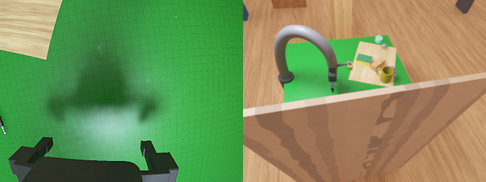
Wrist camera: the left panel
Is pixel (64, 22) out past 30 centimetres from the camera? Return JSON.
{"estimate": false}
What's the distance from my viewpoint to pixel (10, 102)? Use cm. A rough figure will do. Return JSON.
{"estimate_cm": 20}
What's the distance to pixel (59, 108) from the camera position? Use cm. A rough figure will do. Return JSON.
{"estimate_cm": 20}
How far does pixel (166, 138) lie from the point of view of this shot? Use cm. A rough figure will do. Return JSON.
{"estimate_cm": 22}
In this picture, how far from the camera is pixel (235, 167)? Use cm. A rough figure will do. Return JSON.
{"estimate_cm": 25}
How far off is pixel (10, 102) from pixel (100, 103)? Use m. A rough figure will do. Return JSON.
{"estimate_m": 0.14}
